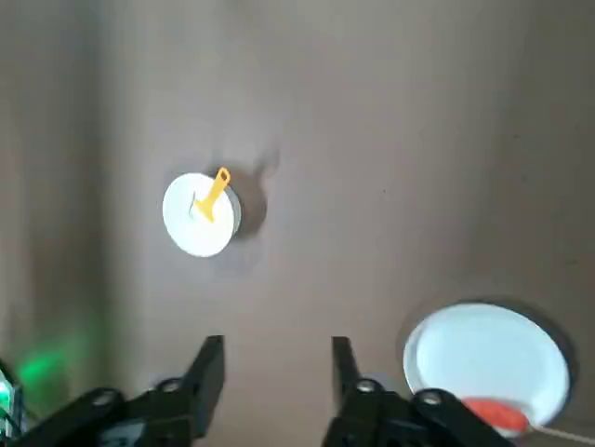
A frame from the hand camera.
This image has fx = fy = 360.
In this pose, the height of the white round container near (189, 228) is 4.1cm.
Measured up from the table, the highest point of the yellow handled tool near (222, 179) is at 4.4cm.
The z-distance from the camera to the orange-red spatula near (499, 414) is 44.0cm.
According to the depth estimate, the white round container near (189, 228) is 53.2cm from the camera.
